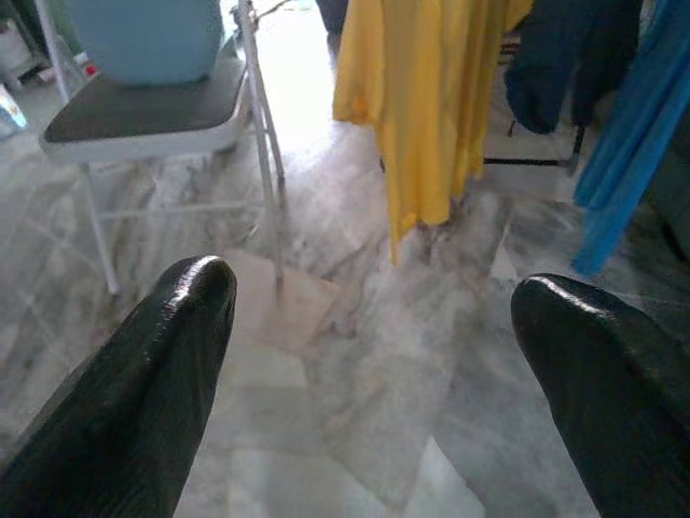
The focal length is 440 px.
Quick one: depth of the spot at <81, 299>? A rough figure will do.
104 cm.
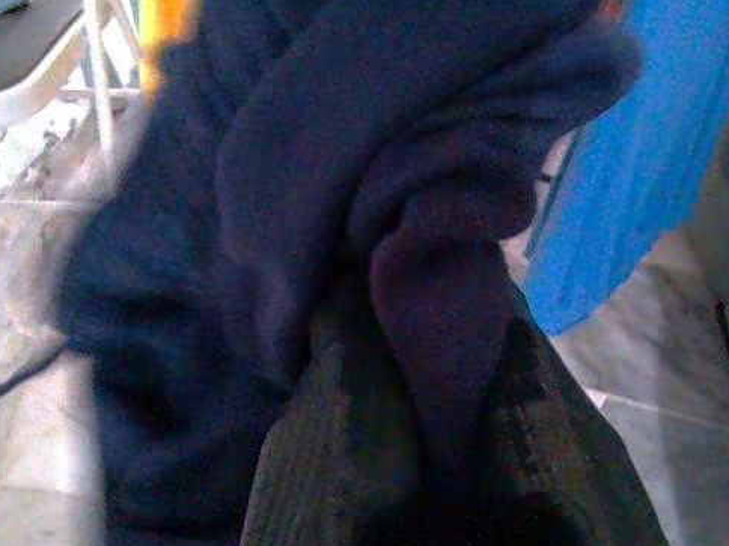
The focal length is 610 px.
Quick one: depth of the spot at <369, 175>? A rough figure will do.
7 cm.
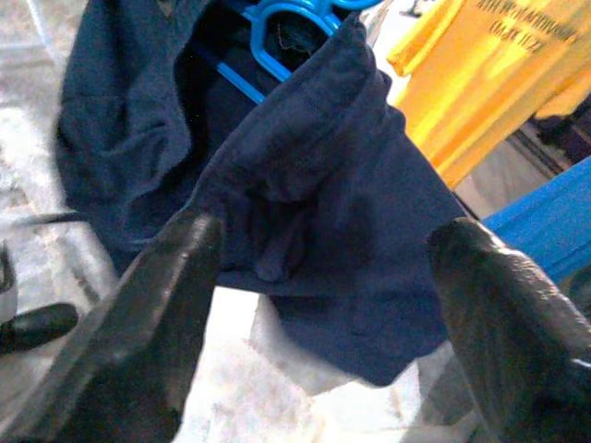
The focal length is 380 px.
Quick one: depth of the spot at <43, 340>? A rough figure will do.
66 cm.
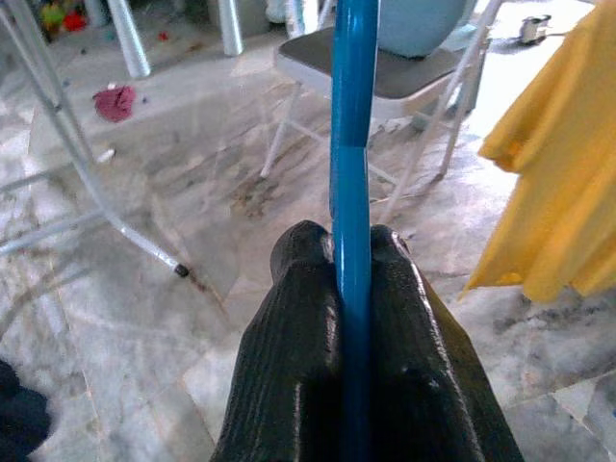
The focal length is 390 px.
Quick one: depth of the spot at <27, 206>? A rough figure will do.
110 cm.
